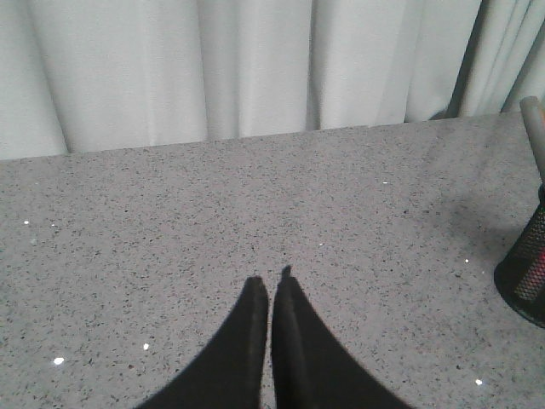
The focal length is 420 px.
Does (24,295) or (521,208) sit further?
(521,208)

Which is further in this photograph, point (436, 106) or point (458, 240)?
point (436, 106)

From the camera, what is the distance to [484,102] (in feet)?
2.135

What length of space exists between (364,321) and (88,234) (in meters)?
0.253

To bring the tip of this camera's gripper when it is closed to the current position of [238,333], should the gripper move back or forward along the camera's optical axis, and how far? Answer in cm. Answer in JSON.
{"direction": "back", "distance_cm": 3.4}

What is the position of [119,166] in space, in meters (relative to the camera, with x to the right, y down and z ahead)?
(-0.170, -0.023, 0.466)

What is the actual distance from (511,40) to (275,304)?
635mm

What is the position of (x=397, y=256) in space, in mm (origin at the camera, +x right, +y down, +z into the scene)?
(116, 65, 393)

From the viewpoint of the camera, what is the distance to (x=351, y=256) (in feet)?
1.277

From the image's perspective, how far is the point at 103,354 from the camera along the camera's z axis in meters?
0.296

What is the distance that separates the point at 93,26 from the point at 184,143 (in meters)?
0.156

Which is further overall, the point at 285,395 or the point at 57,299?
the point at 57,299

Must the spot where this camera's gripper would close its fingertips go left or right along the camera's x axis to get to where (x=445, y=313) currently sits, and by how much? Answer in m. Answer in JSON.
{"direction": "right", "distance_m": 0.141}

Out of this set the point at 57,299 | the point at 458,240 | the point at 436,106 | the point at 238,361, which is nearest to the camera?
the point at 238,361

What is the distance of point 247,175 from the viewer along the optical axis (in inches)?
18.73

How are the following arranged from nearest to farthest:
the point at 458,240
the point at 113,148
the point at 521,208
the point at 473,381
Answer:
the point at 473,381, the point at 458,240, the point at 521,208, the point at 113,148

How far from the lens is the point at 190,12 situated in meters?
0.422

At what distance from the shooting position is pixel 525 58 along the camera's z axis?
2.088 feet

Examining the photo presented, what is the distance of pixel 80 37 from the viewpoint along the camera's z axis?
435 mm

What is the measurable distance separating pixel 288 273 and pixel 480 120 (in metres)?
0.426

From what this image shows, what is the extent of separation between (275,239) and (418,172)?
0.215 m

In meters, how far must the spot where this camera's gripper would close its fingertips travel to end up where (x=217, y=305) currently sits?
0.231

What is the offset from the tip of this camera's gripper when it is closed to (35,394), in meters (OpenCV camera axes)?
(-0.152, 0.099, 0.155)

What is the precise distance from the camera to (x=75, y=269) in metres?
0.351

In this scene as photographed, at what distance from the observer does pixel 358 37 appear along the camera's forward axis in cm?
50.2

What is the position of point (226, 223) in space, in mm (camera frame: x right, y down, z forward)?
(-45, 35, 410)

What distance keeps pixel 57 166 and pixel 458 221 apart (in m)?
0.430
